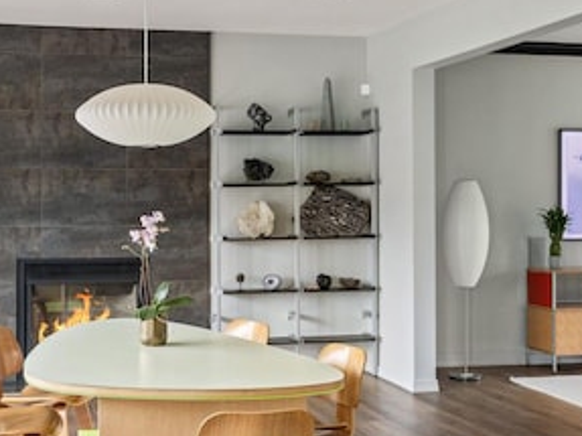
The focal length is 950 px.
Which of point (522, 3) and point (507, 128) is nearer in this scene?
point (522, 3)

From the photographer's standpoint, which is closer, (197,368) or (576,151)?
(197,368)

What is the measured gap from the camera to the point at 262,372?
357cm

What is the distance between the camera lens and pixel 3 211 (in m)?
7.07

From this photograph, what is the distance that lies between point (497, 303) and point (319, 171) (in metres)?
2.00

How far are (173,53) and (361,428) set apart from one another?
3.33 meters

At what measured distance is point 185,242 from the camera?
24.7 ft

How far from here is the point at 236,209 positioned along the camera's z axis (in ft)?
25.2

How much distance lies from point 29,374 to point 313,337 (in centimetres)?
447

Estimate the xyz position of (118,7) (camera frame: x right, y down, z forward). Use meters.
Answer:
(-1.20, -1.47, 6.54)

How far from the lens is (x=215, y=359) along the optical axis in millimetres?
3860

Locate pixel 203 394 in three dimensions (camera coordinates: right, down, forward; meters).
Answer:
(-0.29, 0.59, 3.18)

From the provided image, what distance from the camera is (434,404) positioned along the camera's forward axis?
6.75m

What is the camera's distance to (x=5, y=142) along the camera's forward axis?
23.2ft

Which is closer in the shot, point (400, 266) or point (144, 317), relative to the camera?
point (144, 317)

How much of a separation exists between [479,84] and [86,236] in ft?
11.8

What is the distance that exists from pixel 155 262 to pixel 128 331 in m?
2.76

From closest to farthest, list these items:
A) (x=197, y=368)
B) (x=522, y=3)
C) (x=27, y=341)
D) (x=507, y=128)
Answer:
(x=197, y=368), (x=522, y=3), (x=27, y=341), (x=507, y=128)

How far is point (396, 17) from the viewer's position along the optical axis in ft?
23.4

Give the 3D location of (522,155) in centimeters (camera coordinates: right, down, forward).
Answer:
(198, -54, 847)

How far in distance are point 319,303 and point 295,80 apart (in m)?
1.83

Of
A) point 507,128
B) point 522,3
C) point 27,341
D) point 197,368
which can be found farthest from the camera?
point 507,128

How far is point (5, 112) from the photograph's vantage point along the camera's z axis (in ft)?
23.2
